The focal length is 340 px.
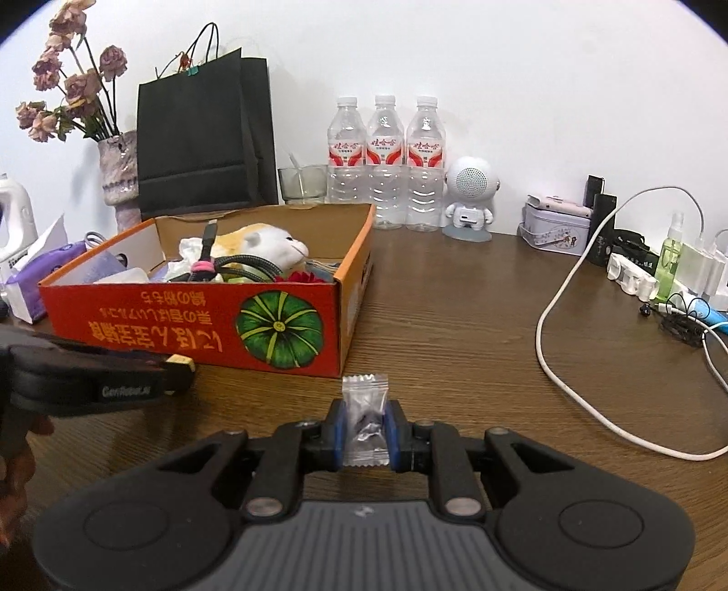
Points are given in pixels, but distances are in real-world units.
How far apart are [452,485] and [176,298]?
0.685ft

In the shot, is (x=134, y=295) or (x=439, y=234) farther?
(x=439, y=234)

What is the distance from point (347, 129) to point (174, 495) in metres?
0.55

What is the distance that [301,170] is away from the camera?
54.7 cm

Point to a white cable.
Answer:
(563,386)

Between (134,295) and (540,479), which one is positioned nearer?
(540,479)

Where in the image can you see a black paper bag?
(205, 136)

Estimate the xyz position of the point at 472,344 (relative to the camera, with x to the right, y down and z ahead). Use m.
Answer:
(0.086, 0.014, 0.262)

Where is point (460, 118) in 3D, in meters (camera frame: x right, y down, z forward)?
(0.157, -0.347, 0.468)

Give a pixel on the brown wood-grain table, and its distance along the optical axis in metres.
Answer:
[455,318], 0.298 metres

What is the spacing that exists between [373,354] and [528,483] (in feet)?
0.64

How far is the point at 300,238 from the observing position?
1.332 ft

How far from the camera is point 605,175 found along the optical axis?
0.45m

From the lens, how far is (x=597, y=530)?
0.04m

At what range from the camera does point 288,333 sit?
0.21 m

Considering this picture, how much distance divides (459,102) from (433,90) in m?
0.05

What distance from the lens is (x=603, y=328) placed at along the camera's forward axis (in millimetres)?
281

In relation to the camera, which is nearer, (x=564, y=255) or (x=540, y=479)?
(x=540, y=479)

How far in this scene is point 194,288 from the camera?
0.20m

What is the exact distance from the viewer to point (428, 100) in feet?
1.43
